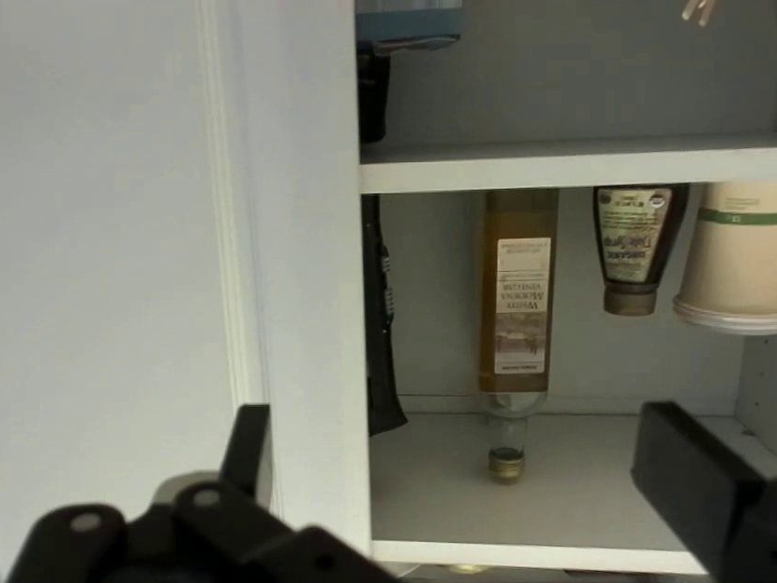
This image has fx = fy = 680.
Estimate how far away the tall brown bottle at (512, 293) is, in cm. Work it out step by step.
Actual size ≈ 5.3 cm
Edge pixels: (481, 292), (551, 295)
Size in pixels = √((551 − 481)² + (295 − 292)²) = 70 px
Depth = focal length × actual size / size in pixels = 680 × 5.3 / 70 = 51.5 cm
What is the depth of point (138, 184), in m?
0.422
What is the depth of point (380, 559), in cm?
53.0
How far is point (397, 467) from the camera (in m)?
0.633
